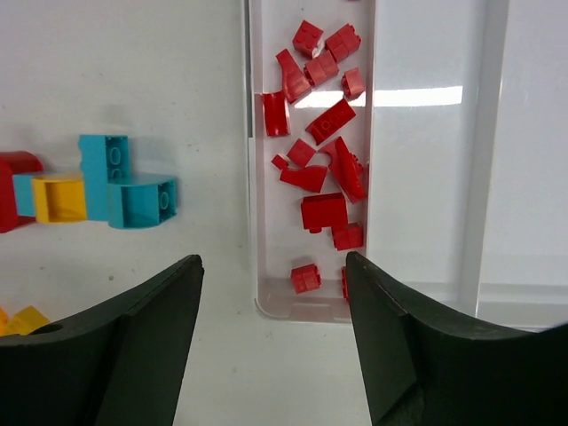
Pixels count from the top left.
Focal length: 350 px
Operator: Which vertical rule-of-thirds line is the white tray at column 438, row 138 nearer to: left or right?
A. right
B. left
Robot: A
Operator: Does dragging the yellow block at column 58, row 191 rightward take it away from the middle of the image?
A. yes
B. no
Robot: B
Operator: Suppose the white tray at column 438, row 138 gets bumped leftward in the photo. Does that move it toward the centre?
A. no
B. yes
Robot: B
Operator: Suppose the yellow block at column 58, row 191 is slid to the left in the camera's view while the gripper stays still. Relative to the gripper, is the yellow block at column 58, row 191 moving away from it or toward it?
A. toward it
B. away from it
Robot: B
